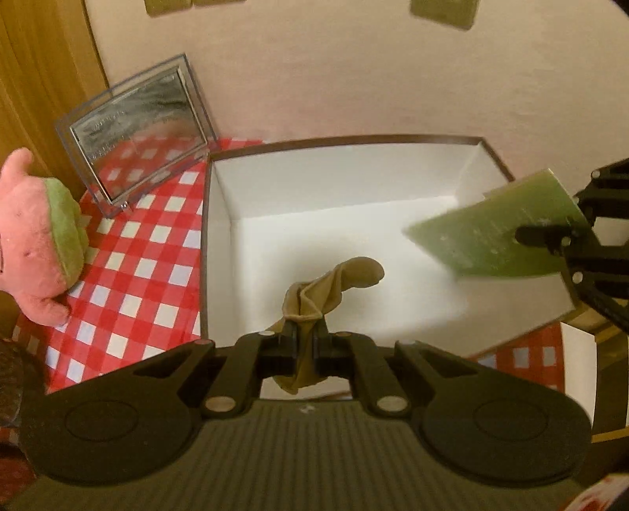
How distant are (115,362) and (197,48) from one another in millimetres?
449

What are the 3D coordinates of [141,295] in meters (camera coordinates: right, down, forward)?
(-0.204, 0.056, 0.320)

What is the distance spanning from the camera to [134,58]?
35.8 cm

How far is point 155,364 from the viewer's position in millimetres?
76

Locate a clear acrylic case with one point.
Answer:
[137,133]

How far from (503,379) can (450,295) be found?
0.913ft

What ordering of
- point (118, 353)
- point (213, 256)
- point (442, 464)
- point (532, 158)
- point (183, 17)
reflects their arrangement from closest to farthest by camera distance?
point (442, 464), point (213, 256), point (118, 353), point (183, 17), point (532, 158)

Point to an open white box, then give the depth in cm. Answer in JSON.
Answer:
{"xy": [334, 188], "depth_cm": 35.8}

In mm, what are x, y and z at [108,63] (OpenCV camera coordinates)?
(-364, -341, 362)

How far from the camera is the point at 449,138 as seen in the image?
31.3 cm

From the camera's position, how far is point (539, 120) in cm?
31.8

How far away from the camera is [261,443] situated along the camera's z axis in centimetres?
4.8

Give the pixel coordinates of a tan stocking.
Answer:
(334, 284)

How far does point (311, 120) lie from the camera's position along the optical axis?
0.436 m

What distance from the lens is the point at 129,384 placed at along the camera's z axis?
6.1cm

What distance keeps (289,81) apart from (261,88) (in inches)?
1.85

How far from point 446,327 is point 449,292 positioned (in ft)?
0.143

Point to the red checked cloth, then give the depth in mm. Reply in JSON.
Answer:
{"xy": [137, 275], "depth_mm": 334}

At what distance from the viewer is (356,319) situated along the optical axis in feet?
1.011

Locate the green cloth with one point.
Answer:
(491, 235)

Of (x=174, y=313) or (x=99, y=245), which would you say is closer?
(x=174, y=313)

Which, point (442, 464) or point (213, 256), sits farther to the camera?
point (213, 256)
